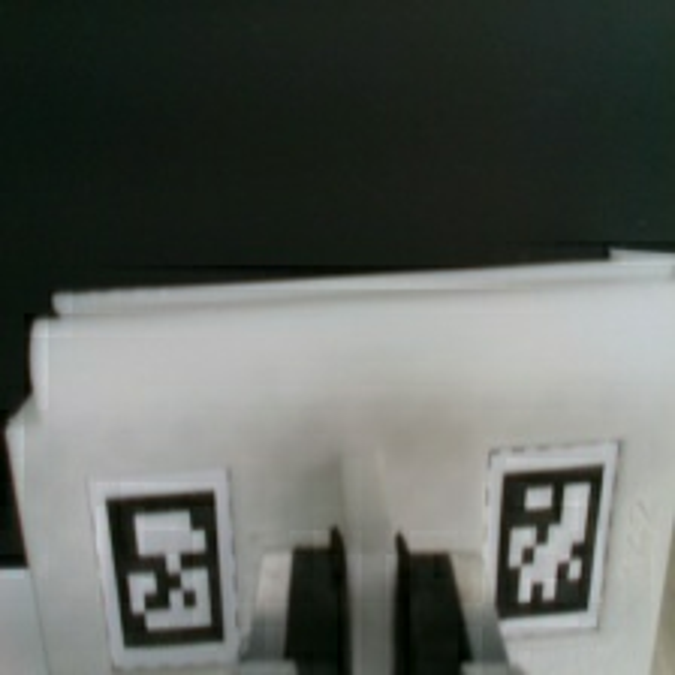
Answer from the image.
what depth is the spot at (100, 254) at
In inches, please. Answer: Somewhere near 6 in.
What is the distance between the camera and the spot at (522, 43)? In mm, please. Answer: Roughly 158 mm.
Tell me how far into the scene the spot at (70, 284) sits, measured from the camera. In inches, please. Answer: Maybe 6 in.
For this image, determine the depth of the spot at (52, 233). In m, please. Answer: Estimated at 0.15 m.
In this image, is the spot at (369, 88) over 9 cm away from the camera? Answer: yep
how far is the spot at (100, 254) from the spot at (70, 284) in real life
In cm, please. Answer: Around 1 cm.
